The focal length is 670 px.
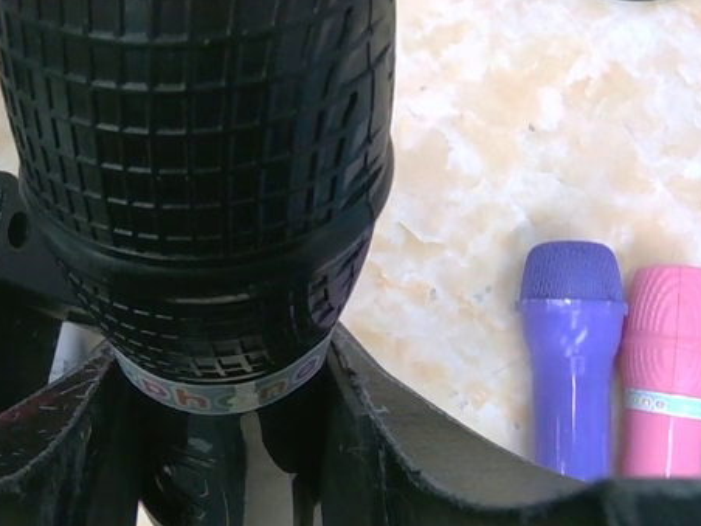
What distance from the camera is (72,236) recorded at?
87mm

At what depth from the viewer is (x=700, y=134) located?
0.389 meters

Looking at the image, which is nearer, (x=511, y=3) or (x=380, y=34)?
(x=380, y=34)

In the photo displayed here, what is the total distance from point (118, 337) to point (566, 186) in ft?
1.040

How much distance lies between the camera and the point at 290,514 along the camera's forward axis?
13.7 cm

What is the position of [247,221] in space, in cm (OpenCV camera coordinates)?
(-1.3, -0.5, 8.4)

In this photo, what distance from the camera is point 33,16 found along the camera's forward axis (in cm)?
6.8

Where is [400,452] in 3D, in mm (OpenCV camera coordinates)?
(5, 22, 79)

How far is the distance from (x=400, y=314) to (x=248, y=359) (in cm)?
25.4

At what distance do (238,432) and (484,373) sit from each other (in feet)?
0.831

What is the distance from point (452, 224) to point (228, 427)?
10.35 inches

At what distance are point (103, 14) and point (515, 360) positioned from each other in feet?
1.050

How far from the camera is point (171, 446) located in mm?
121

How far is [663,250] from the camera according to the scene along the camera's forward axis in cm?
37.6

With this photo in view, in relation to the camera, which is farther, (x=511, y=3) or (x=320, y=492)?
(x=511, y=3)

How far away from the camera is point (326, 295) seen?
0.102 m

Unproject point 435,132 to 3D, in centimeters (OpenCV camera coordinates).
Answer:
(4.4, -7.1, 37.1)

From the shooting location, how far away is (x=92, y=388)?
95mm

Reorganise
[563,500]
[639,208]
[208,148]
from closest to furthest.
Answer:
[563,500] < [208,148] < [639,208]

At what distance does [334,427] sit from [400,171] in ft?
0.875

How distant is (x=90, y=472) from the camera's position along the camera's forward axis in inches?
3.19

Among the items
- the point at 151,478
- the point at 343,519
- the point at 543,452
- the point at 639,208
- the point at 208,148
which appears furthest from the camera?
the point at 639,208
